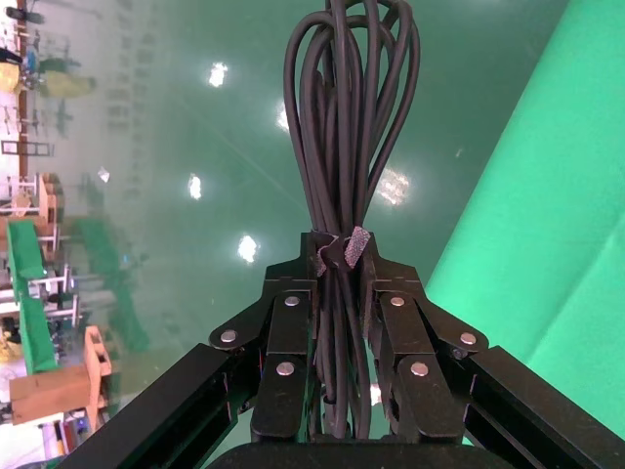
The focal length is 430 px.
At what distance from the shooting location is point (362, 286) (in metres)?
0.143

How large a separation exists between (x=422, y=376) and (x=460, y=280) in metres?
0.346

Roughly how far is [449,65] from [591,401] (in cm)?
31.6

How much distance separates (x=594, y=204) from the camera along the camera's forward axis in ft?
1.052

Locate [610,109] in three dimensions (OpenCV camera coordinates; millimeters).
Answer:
(217, -91, 307)

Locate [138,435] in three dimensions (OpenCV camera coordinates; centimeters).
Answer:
(-3.2, 3.7, 7.8)

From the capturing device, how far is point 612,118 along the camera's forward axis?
1.006 feet

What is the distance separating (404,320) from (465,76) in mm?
346

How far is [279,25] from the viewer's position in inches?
23.41

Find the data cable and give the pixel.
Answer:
(350, 117)

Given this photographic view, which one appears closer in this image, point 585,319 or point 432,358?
point 432,358

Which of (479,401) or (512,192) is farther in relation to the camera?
(512,192)

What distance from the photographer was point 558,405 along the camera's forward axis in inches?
3.38

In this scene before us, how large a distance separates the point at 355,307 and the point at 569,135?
276 mm

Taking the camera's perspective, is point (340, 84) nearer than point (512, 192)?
Yes

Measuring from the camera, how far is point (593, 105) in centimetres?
31.5

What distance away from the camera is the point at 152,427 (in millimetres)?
80

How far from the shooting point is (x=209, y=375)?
0.094 metres
